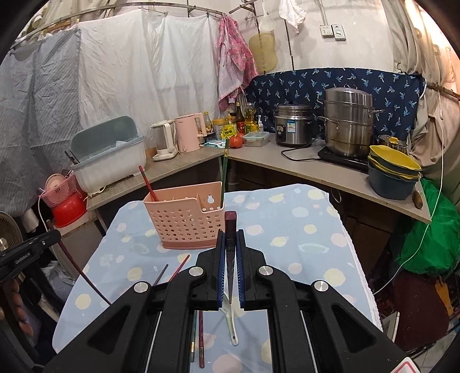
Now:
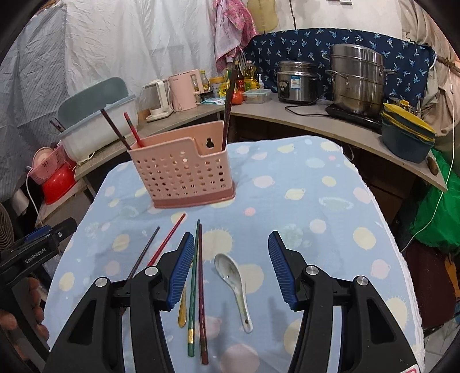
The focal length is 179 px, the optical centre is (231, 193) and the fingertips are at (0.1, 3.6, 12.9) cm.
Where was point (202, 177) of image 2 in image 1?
[203, 227]
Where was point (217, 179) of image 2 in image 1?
[216, 229]
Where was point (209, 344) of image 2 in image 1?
[205, 353]
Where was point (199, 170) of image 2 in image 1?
[201, 222]
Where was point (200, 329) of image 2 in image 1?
[199, 342]
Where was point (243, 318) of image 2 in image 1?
[231, 335]
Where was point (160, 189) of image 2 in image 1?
[169, 234]
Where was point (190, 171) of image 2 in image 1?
[194, 222]
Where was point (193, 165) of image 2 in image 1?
[197, 218]
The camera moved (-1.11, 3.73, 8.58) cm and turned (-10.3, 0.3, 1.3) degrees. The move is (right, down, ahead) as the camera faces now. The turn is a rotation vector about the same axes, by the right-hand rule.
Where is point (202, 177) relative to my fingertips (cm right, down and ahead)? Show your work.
Same point in image 1: (203, 227)
Lens distortion: too large to triangulate
Estimated depth: about 33.3 cm
Right of the camera = (x - centre x) * depth / focal length = (202 - 231) * 33.3 / 179 = -5.4 cm
Down from the camera = (y - centre y) * depth / focal length = (177 - 193) * 33.3 / 179 = -3.0 cm
From the fingertips = (right, down, depth) - fingertips = (-5.4, -3.0, 33.3) - (0.1, 3.6, 12.9) = (-5.5, -6.6, 20.4) cm
Between the fingers? no
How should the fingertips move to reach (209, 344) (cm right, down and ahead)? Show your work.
Same point in image 1: (205, 353)
Lens distortion: too large to triangulate
Estimated depth: about 16.1 cm
Right of the camera: about -2.8 cm
Down from the camera: about 18.8 cm
From the fingertips = (right, down, depth) - fingertips = (-2.8, 18.8, 16.1) - (0.1, 3.6, 12.9) = (-2.9, 15.2, 3.2) cm
Between the fingers? no
